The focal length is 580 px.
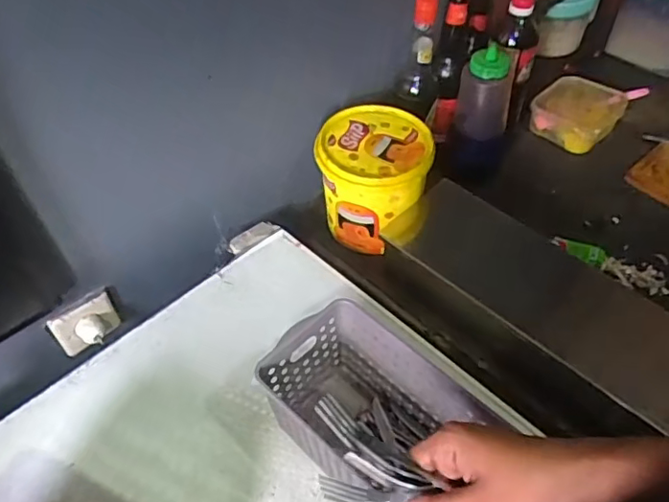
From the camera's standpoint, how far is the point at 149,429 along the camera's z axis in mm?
657

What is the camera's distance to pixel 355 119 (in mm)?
863

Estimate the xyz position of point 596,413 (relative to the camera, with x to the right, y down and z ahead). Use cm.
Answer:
(32.2, 19.9, 70.7)

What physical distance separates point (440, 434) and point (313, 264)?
0.430 meters

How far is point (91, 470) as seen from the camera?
2.059 feet

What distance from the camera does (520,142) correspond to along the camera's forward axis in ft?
3.296

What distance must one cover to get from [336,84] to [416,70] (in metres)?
0.127

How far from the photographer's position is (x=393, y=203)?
0.823 meters

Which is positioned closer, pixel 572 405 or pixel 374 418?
pixel 374 418

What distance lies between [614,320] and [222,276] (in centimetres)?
52.3

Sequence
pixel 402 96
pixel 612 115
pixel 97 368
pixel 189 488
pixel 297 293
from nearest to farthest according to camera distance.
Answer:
pixel 189 488 → pixel 97 368 → pixel 297 293 → pixel 402 96 → pixel 612 115

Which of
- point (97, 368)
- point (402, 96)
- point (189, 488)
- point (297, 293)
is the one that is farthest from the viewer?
point (402, 96)

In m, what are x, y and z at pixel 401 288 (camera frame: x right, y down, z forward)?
(0.098, 0.056, 0.847)

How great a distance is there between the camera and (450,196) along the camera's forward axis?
0.841 meters

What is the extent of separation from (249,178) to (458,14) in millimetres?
442

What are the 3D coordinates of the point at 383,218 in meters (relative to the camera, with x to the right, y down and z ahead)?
(0.072, -0.047, 0.842)

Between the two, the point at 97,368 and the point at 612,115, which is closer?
the point at 97,368

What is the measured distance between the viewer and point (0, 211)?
0.578 metres

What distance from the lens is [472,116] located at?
0.921 m

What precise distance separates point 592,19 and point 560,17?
0.381 ft

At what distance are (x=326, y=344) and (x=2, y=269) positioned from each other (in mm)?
353

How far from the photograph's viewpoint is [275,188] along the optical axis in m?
1.057

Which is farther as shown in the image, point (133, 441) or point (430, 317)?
point (430, 317)
